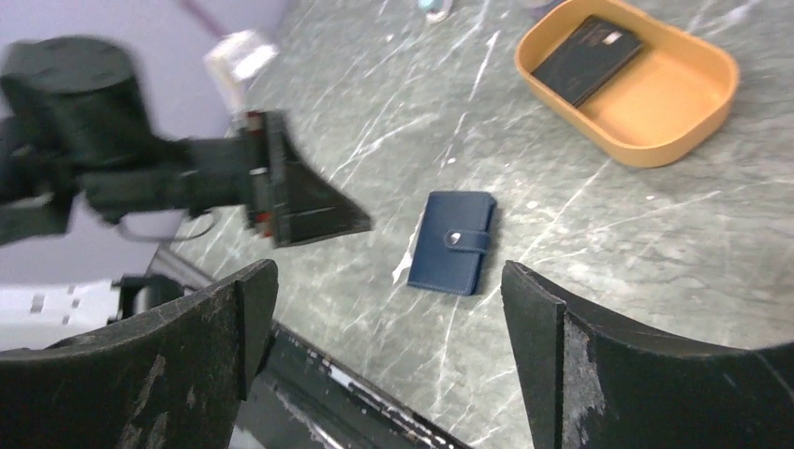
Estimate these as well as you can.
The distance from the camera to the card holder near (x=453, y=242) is 39.4 cm.
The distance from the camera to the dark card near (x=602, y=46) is 37.9 cm.
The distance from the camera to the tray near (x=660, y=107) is 35.3 cm.
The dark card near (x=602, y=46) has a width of 8.2 cm.
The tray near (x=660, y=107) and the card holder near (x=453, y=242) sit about 21.8 cm from each other.
